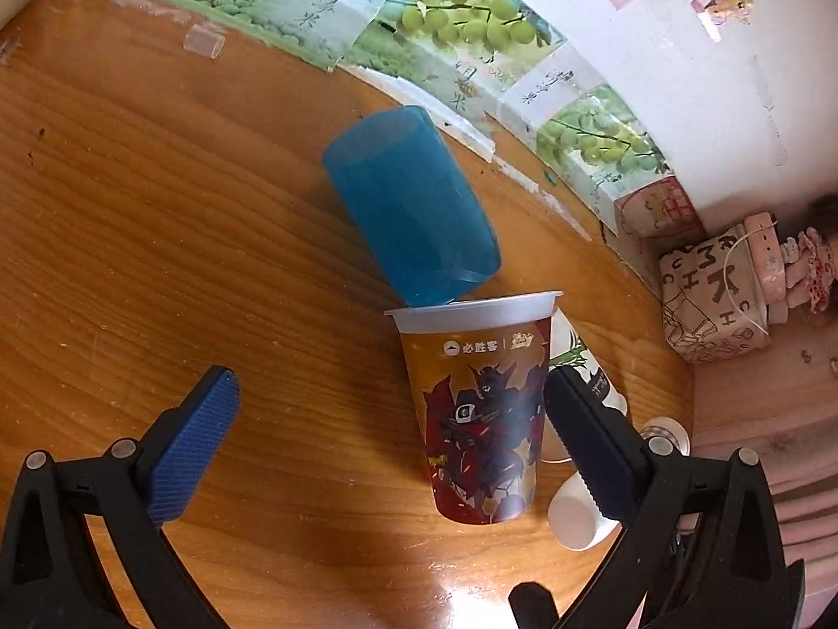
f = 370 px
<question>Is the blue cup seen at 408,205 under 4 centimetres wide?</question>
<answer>no</answer>
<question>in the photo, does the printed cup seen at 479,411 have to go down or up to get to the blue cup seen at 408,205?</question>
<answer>up</answer>
